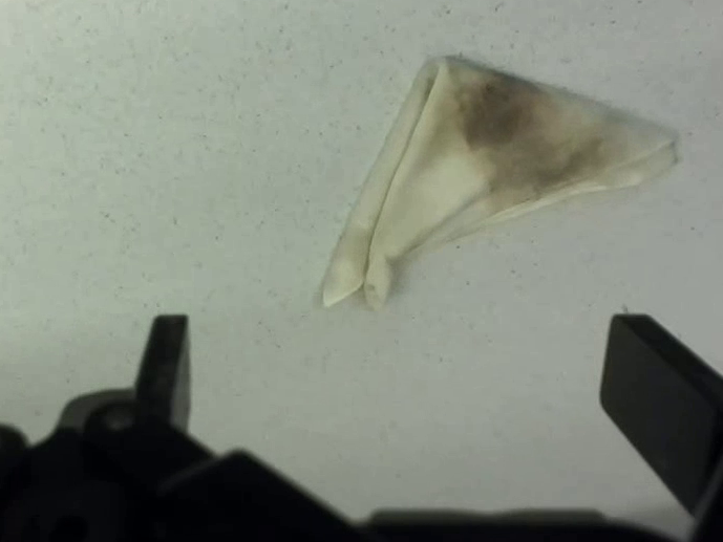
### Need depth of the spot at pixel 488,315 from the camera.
From where the picture was taken, the spot at pixel 488,315 is about 65.4 cm away.

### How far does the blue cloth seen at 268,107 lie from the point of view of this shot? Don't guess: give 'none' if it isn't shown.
none

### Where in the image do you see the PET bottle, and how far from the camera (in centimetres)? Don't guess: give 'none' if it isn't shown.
none

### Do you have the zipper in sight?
No

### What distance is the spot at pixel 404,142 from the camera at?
The spot at pixel 404,142 is at a depth of 54.9 cm.

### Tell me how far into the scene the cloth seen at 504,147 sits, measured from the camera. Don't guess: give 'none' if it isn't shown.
The cloth seen at 504,147 appears at a camera distance of 55.0 cm.

